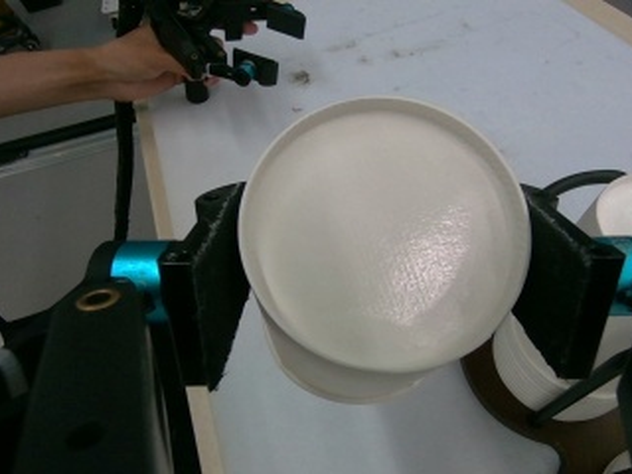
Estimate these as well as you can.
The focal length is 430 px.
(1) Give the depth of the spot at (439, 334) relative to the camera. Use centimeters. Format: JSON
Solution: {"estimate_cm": 8.6}
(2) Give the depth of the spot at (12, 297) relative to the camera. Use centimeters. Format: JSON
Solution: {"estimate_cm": 119.0}
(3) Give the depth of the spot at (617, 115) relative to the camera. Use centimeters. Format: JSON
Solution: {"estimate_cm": 38.3}
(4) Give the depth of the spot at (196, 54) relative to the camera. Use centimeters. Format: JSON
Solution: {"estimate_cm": 35.5}
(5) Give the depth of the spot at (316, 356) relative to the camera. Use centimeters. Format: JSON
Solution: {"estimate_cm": 8.6}
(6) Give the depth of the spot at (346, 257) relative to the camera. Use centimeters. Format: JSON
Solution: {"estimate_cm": 9.4}
